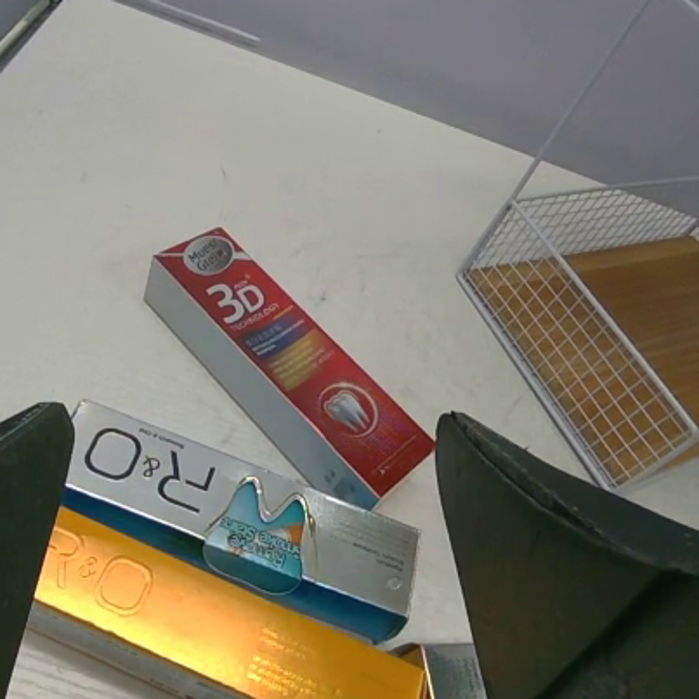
What is the longest dimension of the red carton seen at (349,437)?
18.9 centimeters

Would the red carton seen at (349,437) make it through a 10 centimeters-wide passage?
yes

Depth to the red carton seen at (349,437), please.
36.8 centimeters

